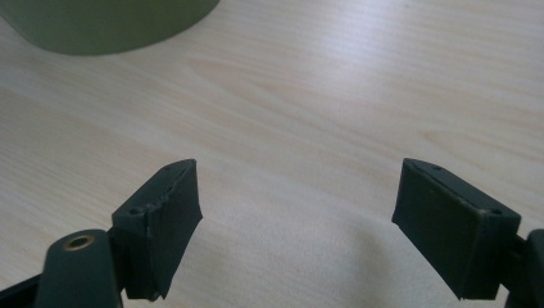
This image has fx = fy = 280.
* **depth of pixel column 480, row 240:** 0.064 m
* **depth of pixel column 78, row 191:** 0.132 m
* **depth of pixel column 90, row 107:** 0.159 m
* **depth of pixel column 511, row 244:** 0.063 m
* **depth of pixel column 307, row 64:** 0.174 m
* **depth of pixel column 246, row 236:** 0.120 m
